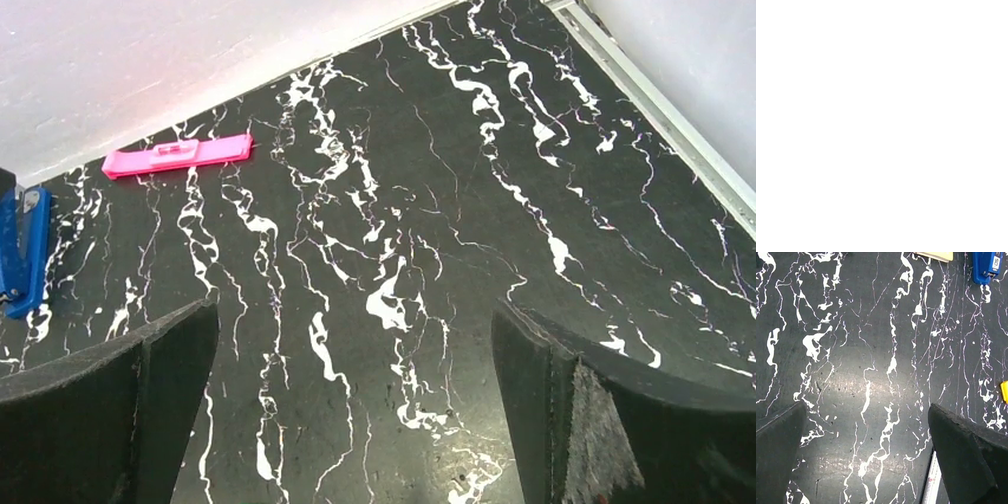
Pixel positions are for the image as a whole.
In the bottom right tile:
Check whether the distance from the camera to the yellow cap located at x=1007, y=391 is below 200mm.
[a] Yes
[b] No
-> [b] No
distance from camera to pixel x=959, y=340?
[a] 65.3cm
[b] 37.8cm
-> [b] 37.8cm
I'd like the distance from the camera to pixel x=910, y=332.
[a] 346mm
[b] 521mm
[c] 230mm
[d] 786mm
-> [a] 346mm
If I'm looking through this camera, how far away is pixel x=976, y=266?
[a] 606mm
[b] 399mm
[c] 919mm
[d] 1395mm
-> [b] 399mm
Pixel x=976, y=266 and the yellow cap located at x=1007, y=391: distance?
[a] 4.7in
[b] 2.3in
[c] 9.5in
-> [c] 9.5in
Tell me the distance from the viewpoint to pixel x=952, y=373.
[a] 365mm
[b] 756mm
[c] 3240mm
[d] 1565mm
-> [a] 365mm
